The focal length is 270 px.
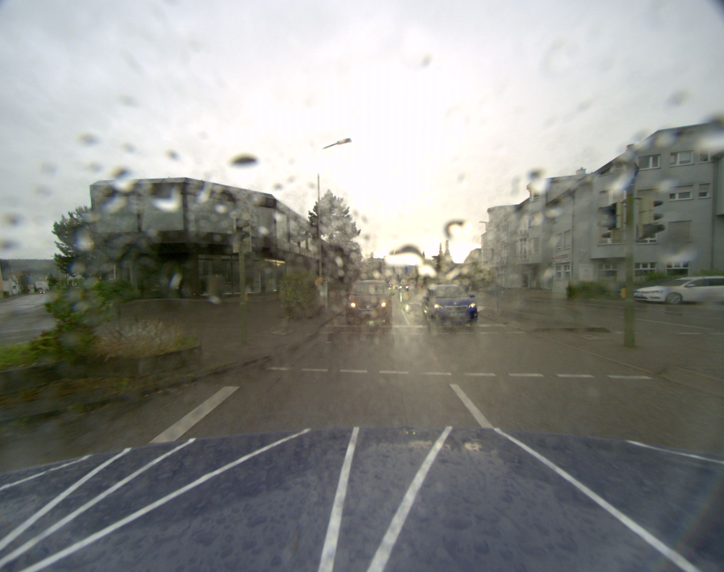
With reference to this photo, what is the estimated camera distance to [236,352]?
6.50m

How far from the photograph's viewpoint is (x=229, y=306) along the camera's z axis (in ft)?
51.9

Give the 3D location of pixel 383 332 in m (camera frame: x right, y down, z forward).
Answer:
(0.73, 1.61, 9.45)

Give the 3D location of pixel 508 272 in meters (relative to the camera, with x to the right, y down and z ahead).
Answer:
(19.09, -1.70, 36.22)

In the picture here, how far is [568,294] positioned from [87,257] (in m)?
37.9

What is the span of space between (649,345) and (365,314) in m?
7.44

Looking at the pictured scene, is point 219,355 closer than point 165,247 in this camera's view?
Yes

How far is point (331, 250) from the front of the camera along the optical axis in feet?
117

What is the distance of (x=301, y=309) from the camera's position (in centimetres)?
1153

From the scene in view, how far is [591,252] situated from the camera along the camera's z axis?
24.3 meters

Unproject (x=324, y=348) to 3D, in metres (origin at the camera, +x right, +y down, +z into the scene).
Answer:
(-0.99, 1.66, 7.19)

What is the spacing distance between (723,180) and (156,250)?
132 ft

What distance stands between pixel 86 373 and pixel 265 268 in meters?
16.5

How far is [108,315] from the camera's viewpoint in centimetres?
418

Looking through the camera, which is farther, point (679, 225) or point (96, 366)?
point (679, 225)

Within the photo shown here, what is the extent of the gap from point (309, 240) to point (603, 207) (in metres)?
27.5

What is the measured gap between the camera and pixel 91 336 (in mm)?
4335

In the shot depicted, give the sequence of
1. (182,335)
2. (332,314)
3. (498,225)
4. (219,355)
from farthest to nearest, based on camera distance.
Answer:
1. (498,225)
2. (332,314)
3. (219,355)
4. (182,335)

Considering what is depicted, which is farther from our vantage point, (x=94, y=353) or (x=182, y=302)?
(x=182, y=302)

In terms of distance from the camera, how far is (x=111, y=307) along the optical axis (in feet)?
13.9

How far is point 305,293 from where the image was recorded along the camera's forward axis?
1149cm

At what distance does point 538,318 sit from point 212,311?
15.3 meters

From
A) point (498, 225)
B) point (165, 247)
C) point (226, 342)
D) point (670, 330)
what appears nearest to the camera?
point (226, 342)
